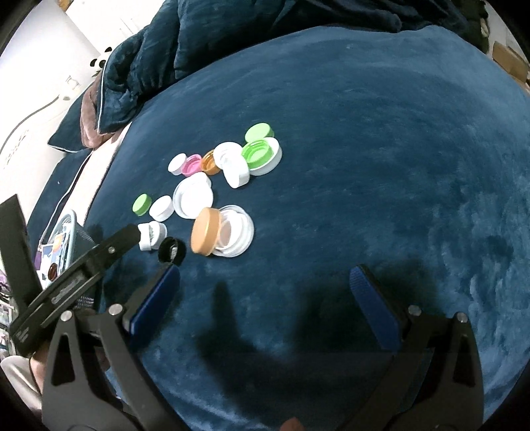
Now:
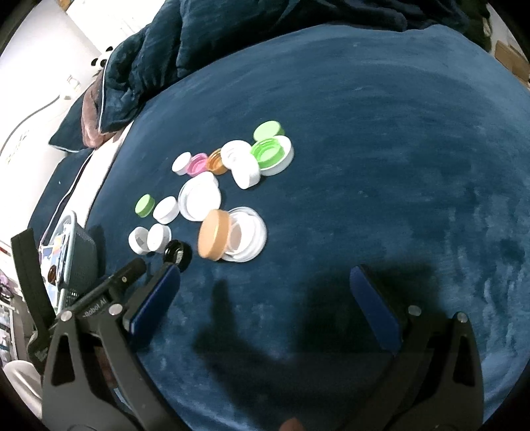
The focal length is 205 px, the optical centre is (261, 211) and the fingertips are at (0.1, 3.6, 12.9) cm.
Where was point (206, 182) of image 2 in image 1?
[199, 182]
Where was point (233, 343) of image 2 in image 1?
[222, 334]
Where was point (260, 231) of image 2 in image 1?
[248, 228]
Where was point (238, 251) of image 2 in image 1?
[227, 247]
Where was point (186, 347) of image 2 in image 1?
[179, 338]
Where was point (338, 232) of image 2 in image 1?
[324, 227]
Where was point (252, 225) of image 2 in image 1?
[240, 223]
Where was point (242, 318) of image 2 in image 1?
[231, 310]
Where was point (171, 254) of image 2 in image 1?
[166, 250]
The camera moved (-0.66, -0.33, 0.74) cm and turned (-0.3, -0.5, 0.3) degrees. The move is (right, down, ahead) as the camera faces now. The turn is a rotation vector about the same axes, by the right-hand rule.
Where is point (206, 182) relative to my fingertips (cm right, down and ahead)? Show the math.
Match in image 1: (199, 182)
Lens distortion: small
Without the rotation = (199, 182) rotated by (0.3, 0.5, -0.3) degrees = (201, 181)
Disparity in x = 201 - 206 = -5 px, too small to triangulate
Estimated depth: about 19.5 cm
Right of the camera: about -5.4 cm
Down from the camera: about -2.9 cm
From the fingertips = (right, down, depth) - fingertips = (-5.4, -2.9, 19.5) - (0.1, 3.6, 12.9) = (-5.5, -6.5, 6.6) cm
Would the fingertips close on that exact spot? no
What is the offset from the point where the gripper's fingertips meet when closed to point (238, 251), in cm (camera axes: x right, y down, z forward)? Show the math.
Match in image 1: (227, 247)
Lens distortion: small
Without the rotation = (227, 247) rotated by (0.3, 0.5, -0.3) degrees = (229, 246)
Disparity in x = 229 - 238 = -9 px, too small to triangulate
Estimated depth: about 13.9 cm
Right of the camera = (x - centre x) * depth / focal length = (238 - 261) * 13.9 / 205 = -1.6 cm
Down from the camera = (y - centre y) * depth / focal length = (251 - 211) * 13.9 / 205 = 2.7 cm
From the fingertips = (right, down, depth) - fingertips = (-1.6, 2.7, 13.9) - (0.1, 3.6, 12.9) = (-1.7, -0.9, 1.0) cm
Would the fingertips close on that exact spot? maybe
